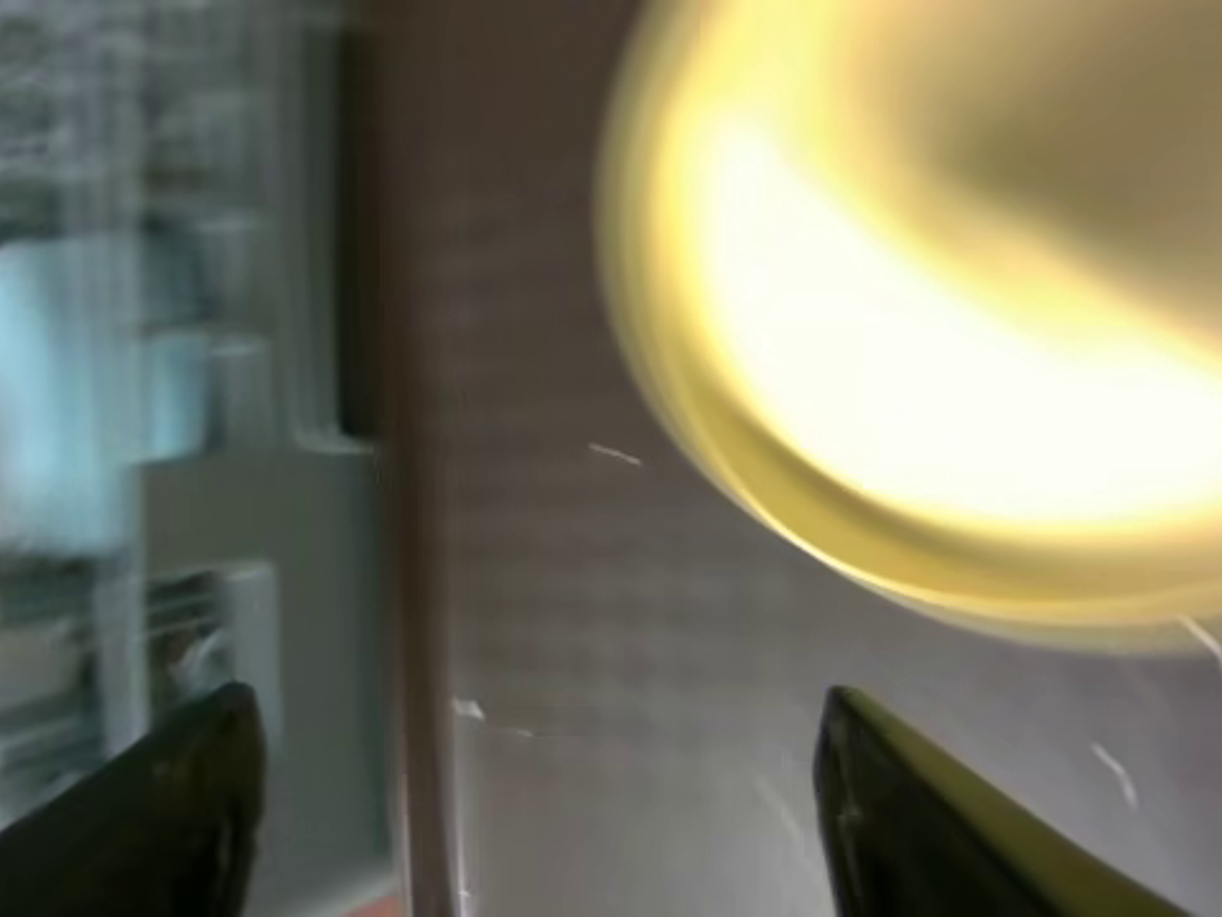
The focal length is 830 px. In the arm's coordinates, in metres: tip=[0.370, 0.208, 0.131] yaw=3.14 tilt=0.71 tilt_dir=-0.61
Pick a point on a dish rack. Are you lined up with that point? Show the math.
Dish rack: at (184, 80)
Spot straight below the gripper: (849, 573)
Gap right in the image ~ -0.175 m
Gap up in the image ~ 0.139 m
Image right, in the arm's axes = (cos(yaw), sin(yaw)) = (cos(3.14), sin(3.14)) = (-1.000, 0.002)
Image up, in the arm's axes = (-sin(yaw), cos(yaw)) = (-0.002, -1.000)
Move = gap right * image right + gap up * image up = -0.175 * (-1.000, 0.002) + 0.139 * (-0.002, -1.000) = (0.175, -0.139) m
Goal = tip + move = (0.370, 0.208) + (0.175, -0.139) = (0.545, 0.069) m
Distance to move = sqrt(0.175**2 + (-0.139)**2) = 0.223 m
Lined up (within 0.02 m)? 0.223 >= 0.02, so no
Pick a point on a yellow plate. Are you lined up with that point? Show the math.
Yellow plate: at (981, 393)
Spot straight below the gripper: (849, 573)
Gap right in the image ~ 0.030 m
Gap up in the image ~ 0.045 m
Image right, in the arm's axes = (cos(yaw), sin(yaw)) = (cos(3.14), sin(3.14)) = (-1.000, 0.002)
Image up, in the arm's axes = (-sin(yaw), cos(yaw)) = (-0.002, -1.000)
Move = gap right * image right + gap up * image up = 0.030 * (-1.000, 0.002) + 0.045 * (-0.002, -1.000) = (-0.030, -0.045) m
Goal = tip + move = (0.370, 0.208) + (-0.030, -0.045) = (0.340, 0.163) m
Distance to move = sqrt((-0.030)**2 + (-0.045)**2) = 0.054 m
Lined up (within 0.02 m)? 0.054 >= 0.02, so no
